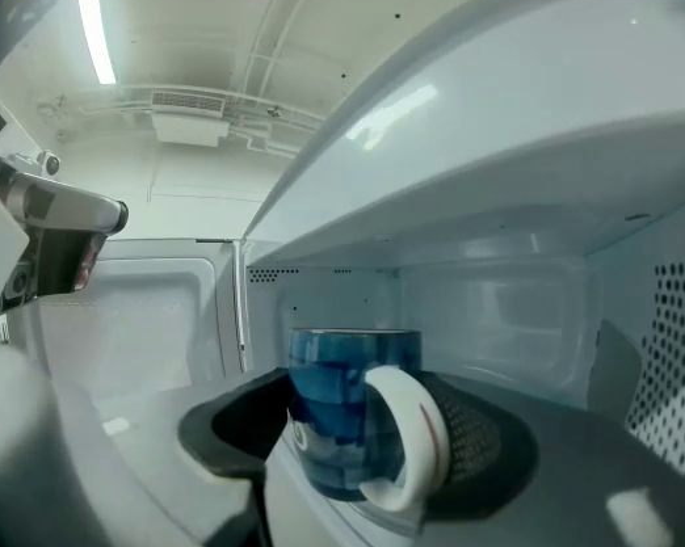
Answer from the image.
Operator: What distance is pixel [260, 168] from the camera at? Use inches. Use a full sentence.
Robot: The estimated depth of pixel [260, 168] from the camera is 113.8 in.
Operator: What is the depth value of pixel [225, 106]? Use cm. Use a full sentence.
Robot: From the viewpoint of this photo, pixel [225, 106] is 196.9 cm away.
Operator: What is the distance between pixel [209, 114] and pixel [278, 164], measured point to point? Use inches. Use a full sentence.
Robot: The distance of pixel [209, 114] from pixel [278, 164] is about 54.2 in.
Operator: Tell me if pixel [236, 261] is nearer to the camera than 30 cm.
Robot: yes
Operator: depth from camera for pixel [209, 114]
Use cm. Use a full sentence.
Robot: Pixel [209, 114] lies at roughly 179.9 cm from the camera.
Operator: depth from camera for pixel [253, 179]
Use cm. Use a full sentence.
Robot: From the viewpoint of this photo, pixel [253, 179] is 284.3 cm away.
